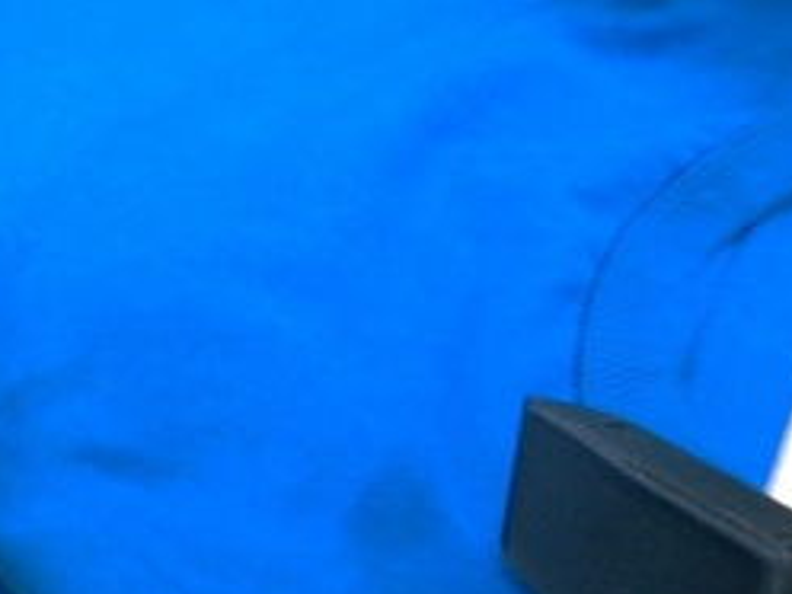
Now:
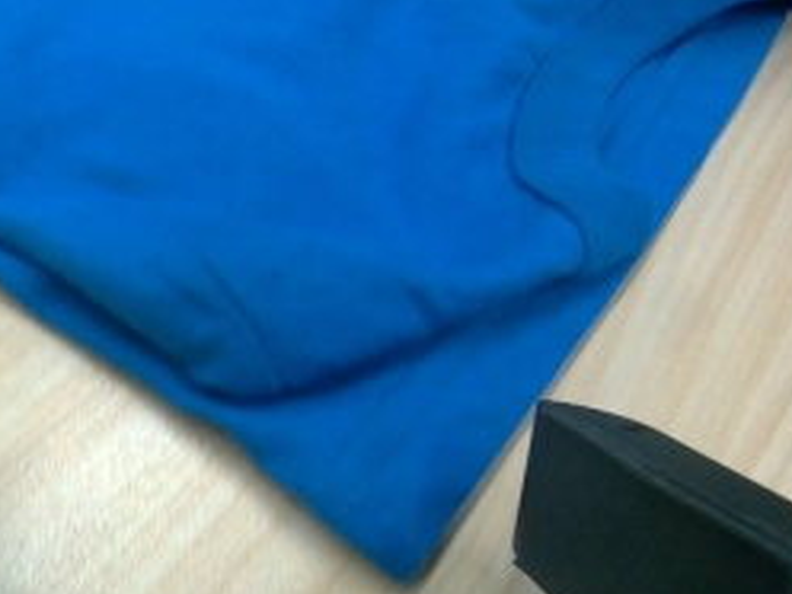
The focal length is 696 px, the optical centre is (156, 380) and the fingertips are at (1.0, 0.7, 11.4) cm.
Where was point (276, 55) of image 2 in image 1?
[295, 265]
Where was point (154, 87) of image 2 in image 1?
[156, 322]
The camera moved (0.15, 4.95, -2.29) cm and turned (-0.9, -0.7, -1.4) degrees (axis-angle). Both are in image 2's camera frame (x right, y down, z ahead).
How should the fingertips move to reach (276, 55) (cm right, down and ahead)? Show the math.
Same point in image 1: (295, 265)
Lens distortion: small
With the camera's turn undone = (295, 265) rotated by (0.9, 0.7, 1.4) degrees = (307, 257)
Shift in y = 257 − 55 = 202 px
Pixels from centre = 257 − 380 = -123 px
Depth = (focal length × move down − pixels from centre × move ahead) / shift = (696 × 4.95 − (-123) × (-2.29)) / 202 = (3445.2 − 281.67) / 202 = 3163.53 / 202 = 15.7 cm
Right of the camera = (x − centre x) × depth / focal length = (276 − 156) × 15.7 / 696 = 2.7 cm
Down from the camera = (y − centre y) × depth / focal length = (55 − 380) × 15.7 / 696 = -7.3 cm
From the fingertips = (right, down, depth) − fingertips = (2.7, -7.3, 15.7) − (1.0, 0.7, 11.4) = (1.7, -8.0, 4.3) cm
Is that point where the fingertips would close? no
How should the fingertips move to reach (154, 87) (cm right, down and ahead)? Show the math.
Same point in image 1: (156, 322)
Lens distortion: small
With the camera's turn undone = (156, 322) rotated by (0.9, 0.7, 1.4) degrees = (166, 311)
Shift in y = 311 − 87 = 224 px
Pixels from centre = 311 − 380 = -69 px
Depth = (focal length × move down − pixels from centre × move ahead) / shift = (696 × 4.95 − (-69) × (-2.29)) / 224 = (3445.2 − 158.01) / 224 = 3287.19 / 224 = 14.7 cm
Right of the camera = (x − centre x) × depth / focal length = (154 − 156) × 14.7 / 696 = 0.0 cm
Down from the camera = (y − centre y) × depth / focal length = (87 − 380) × 14.7 / 696 = -6.2 cm
From the fingertips = (right, down, depth) − fingertips = (0.0, -6.2, 14.7) − (1.0, 0.7, 11.4) = (-1.0, -6.9, 3.3) cm
Is that point where the fingertips would close? no
